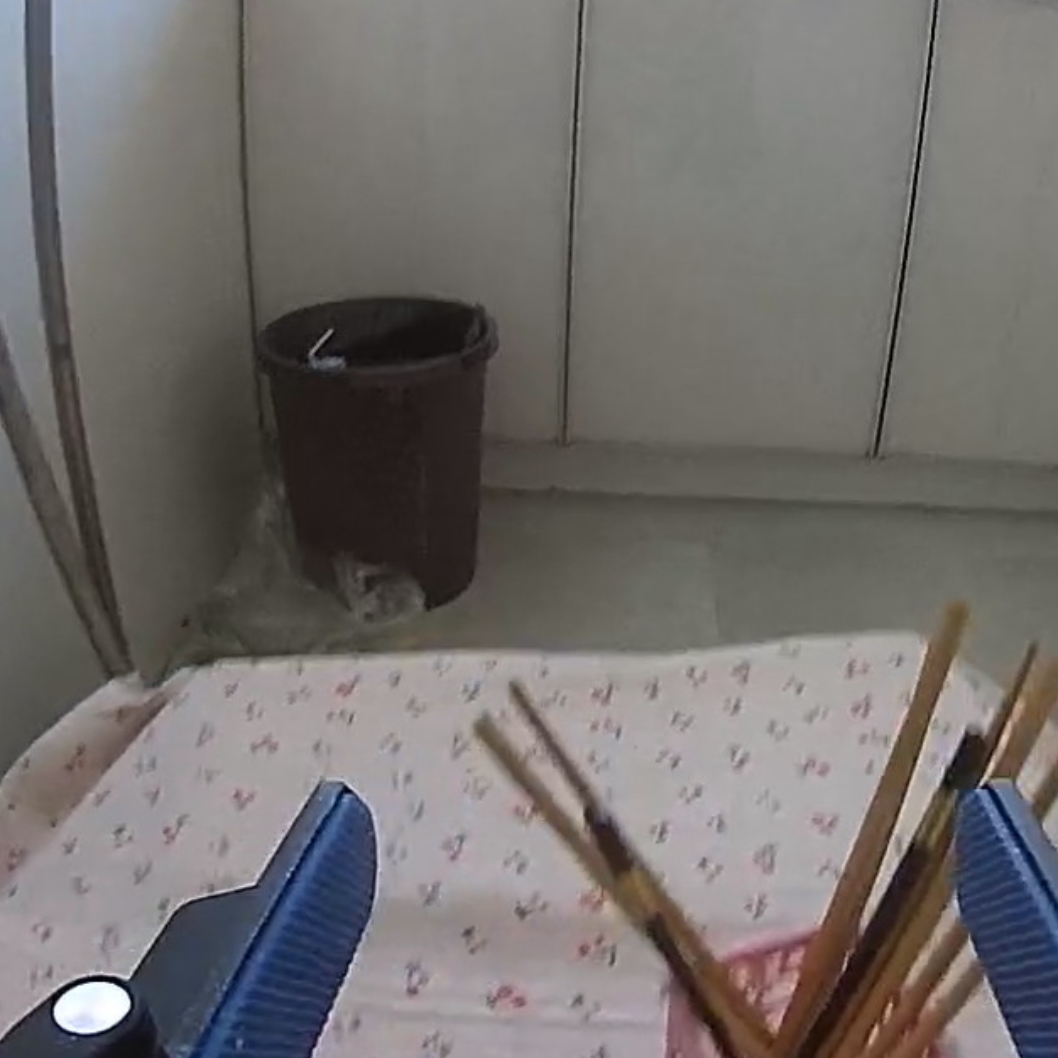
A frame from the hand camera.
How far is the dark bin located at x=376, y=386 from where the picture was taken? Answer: 95.1 cm
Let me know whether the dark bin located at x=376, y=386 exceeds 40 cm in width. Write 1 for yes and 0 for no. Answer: 0
